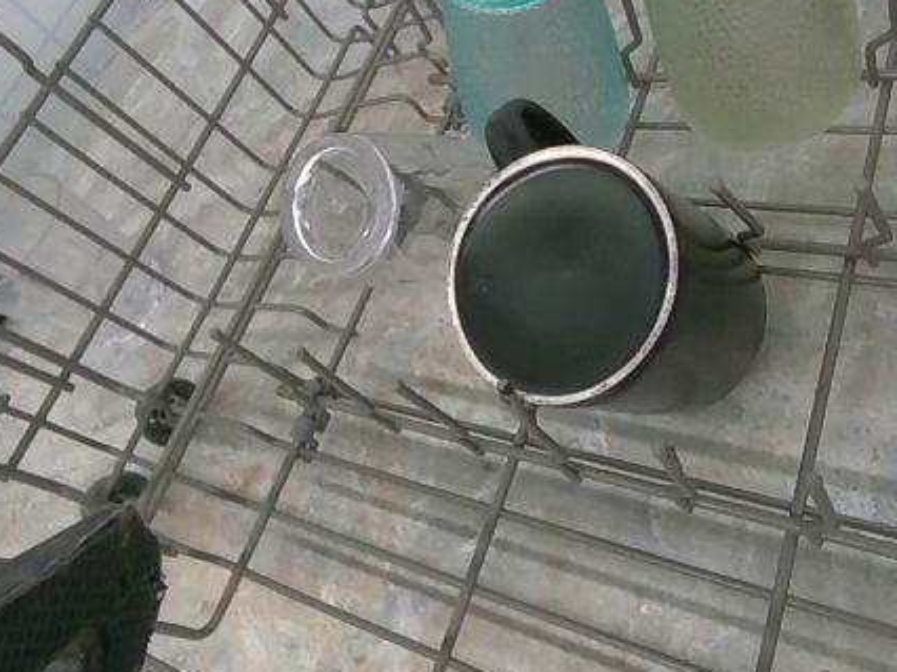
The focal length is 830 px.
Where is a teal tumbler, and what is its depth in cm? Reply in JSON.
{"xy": [531, 13], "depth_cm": 30.0}
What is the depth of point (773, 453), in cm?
31.6
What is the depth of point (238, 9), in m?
0.679
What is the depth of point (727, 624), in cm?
29.2
